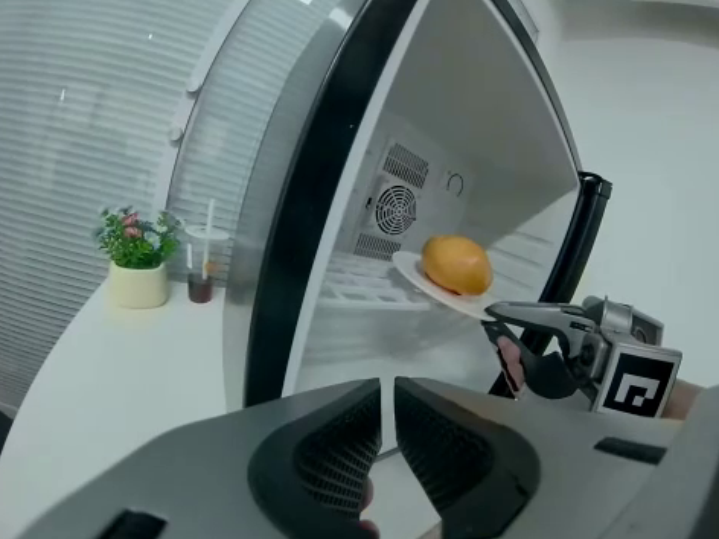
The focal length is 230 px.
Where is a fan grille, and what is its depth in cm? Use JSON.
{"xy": [398, 203], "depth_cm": 36.9}
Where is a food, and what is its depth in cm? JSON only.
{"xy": [456, 262], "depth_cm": 25.0}
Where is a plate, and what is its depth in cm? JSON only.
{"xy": [401, 261], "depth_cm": 28.1}
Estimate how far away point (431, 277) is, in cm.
26.6
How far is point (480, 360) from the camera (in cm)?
39.9
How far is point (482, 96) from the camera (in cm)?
20.2
